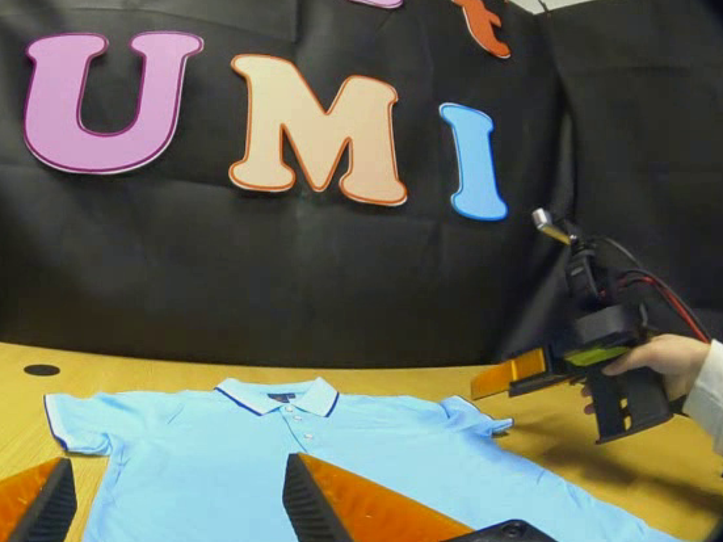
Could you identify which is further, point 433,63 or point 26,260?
point 433,63

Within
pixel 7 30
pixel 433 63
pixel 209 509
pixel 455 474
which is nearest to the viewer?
pixel 209 509

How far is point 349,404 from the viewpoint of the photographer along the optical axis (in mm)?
523

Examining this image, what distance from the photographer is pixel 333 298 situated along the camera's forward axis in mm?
725

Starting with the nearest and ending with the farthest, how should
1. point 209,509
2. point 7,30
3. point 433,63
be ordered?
point 209,509 → point 7,30 → point 433,63

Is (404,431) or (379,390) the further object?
(379,390)

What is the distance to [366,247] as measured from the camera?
2.441 feet

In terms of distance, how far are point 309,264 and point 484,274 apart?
0.388 metres

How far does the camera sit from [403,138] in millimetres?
776

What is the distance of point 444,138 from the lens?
81.7 centimetres

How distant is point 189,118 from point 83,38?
0.903ft

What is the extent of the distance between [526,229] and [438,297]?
0.297 meters

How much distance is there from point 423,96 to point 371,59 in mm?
130

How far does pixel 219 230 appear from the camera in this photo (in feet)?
2.087

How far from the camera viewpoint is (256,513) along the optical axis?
9.58 inches

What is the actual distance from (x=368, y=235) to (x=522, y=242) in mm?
392

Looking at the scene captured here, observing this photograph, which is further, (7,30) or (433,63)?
(433,63)

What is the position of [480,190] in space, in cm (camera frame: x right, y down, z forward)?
(26.2, -18.2, 84.5)

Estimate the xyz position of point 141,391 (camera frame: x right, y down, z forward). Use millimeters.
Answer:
(-250, 165, 424)

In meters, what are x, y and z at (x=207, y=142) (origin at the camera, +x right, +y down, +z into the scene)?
(-0.234, -0.243, 0.623)

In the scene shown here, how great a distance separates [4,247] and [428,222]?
753mm

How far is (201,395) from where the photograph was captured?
466 millimetres

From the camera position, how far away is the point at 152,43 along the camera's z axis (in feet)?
1.880
